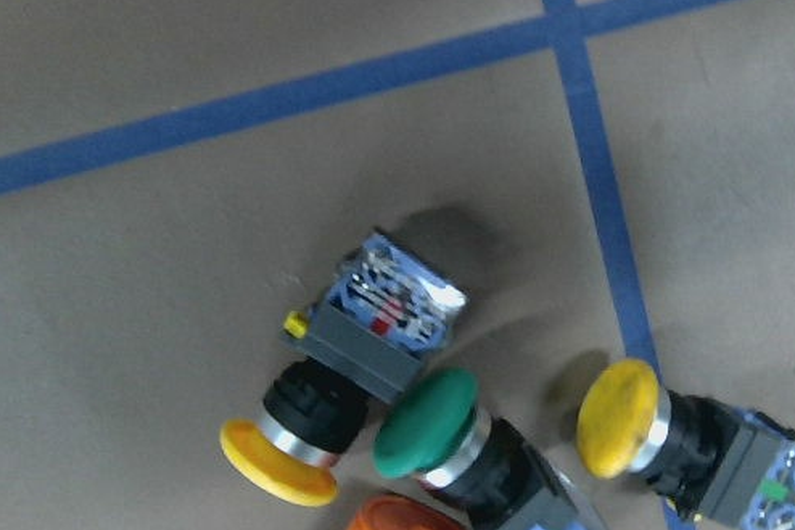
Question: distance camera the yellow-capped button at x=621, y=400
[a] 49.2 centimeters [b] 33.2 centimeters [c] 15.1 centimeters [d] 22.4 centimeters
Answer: d

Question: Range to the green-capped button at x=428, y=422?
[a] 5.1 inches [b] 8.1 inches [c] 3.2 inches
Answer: b

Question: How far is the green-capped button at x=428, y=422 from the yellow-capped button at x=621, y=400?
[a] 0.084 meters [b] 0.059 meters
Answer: b

